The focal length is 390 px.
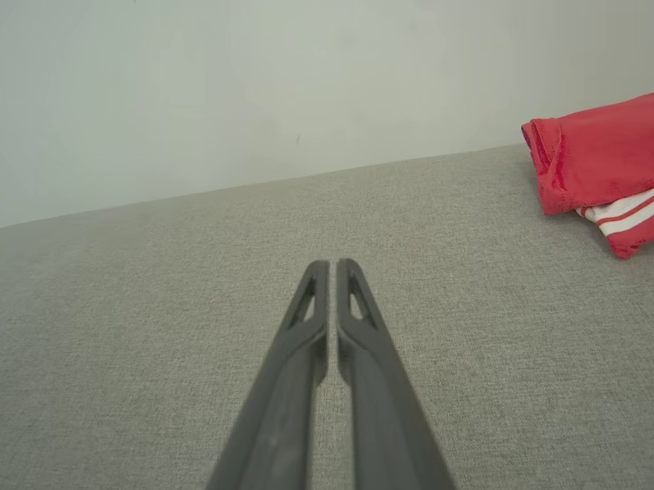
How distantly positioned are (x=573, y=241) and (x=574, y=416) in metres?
0.137

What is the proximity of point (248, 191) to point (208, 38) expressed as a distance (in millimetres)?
286

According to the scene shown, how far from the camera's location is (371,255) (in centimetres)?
29.2

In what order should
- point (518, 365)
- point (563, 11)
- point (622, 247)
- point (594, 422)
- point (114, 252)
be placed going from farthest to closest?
1. point (563, 11)
2. point (114, 252)
3. point (622, 247)
4. point (518, 365)
5. point (594, 422)

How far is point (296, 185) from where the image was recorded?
459mm

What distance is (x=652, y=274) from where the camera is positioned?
0.734 feet

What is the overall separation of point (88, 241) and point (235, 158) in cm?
31.8

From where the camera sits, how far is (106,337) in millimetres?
278

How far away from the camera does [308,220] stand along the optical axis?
0.359m

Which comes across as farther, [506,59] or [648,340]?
[506,59]

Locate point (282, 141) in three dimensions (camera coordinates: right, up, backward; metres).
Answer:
(-0.078, 0.178, -0.665)

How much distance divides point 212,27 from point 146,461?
0.593 metres

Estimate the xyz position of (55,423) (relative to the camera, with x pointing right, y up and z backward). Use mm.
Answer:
(-164, -108, -228)

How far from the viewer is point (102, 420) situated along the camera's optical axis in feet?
0.730

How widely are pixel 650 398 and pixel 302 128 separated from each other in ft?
1.930

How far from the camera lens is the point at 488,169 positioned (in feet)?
1.277

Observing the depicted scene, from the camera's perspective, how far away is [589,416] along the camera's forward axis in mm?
167

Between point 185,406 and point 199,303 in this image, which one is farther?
point 199,303

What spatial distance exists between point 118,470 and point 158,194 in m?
0.619

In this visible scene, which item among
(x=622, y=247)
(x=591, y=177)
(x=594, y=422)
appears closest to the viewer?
(x=594, y=422)

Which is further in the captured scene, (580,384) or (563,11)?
(563,11)

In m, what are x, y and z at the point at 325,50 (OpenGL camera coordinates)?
(-0.003, 0.295, -0.589)

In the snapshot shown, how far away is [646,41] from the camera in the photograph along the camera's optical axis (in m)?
0.534
